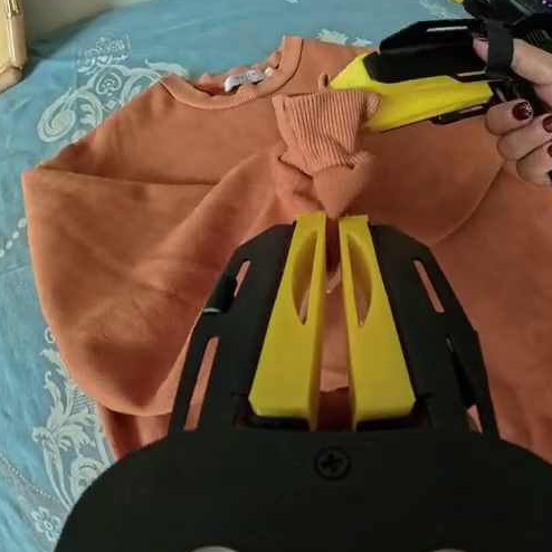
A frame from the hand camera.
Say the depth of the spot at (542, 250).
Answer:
Approximately 27.2 centimetres.
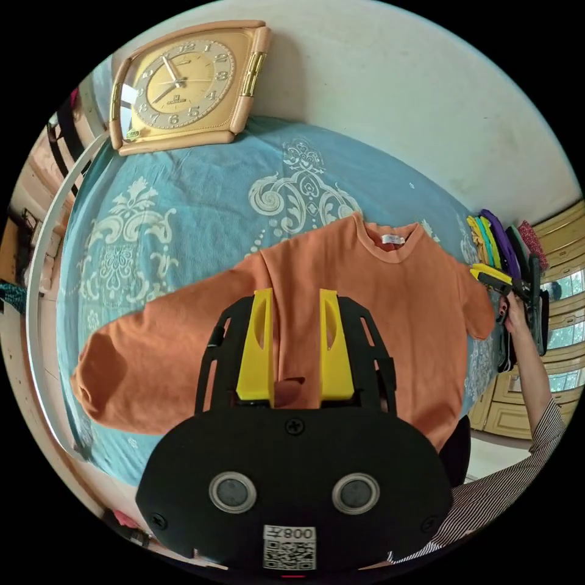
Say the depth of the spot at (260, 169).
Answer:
Approximately 28.6 centimetres.
